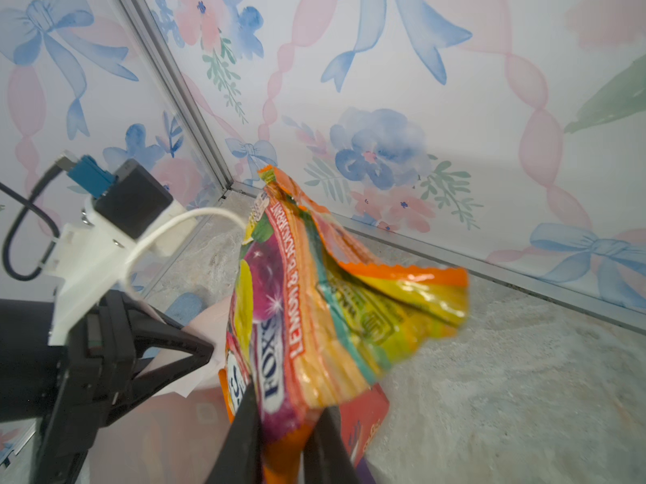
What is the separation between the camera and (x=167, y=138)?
540 millimetres

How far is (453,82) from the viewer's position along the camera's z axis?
323 millimetres

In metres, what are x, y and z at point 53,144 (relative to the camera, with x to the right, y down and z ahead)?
(-0.423, -0.144, 0.372)

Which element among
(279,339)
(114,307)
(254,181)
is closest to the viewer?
(279,339)

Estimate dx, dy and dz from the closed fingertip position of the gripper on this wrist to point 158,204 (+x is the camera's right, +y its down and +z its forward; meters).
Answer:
(-0.076, -0.070, 0.046)

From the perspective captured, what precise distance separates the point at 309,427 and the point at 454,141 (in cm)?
38.3

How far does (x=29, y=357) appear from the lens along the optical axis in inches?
4.51

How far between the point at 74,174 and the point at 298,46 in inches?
13.35

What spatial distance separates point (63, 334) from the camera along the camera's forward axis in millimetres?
122

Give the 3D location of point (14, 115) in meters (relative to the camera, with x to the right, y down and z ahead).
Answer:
(-0.433, -0.169, 0.325)

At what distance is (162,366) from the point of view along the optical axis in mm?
188

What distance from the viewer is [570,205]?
1.205 feet

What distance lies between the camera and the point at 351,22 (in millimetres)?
320

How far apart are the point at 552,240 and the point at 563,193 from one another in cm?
7.5

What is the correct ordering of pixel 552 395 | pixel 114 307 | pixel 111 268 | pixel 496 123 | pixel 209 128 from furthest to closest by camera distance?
1. pixel 209 128
2. pixel 552 395
3. pixel 496 123
4. pixel 114 307
5. pixel 111 268

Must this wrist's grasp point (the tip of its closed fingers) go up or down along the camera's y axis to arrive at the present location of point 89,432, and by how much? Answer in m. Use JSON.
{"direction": "down", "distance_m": 0.039}

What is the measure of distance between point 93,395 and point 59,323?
38 mm

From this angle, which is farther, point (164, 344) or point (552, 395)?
point (552, 395)

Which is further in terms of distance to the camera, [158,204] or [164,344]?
[164,344]

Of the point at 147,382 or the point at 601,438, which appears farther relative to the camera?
the point at 601,438

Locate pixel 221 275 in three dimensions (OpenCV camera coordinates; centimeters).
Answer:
(-20.5, 6.3, 52.2)

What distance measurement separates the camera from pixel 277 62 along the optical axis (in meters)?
0.396

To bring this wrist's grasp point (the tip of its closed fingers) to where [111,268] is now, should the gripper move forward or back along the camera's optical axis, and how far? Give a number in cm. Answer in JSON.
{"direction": "forward", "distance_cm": 3.6}

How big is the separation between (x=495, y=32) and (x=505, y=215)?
0.222 m

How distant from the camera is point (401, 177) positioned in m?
0.448

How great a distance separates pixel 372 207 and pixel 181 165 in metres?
0.433

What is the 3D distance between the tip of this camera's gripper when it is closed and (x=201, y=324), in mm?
142
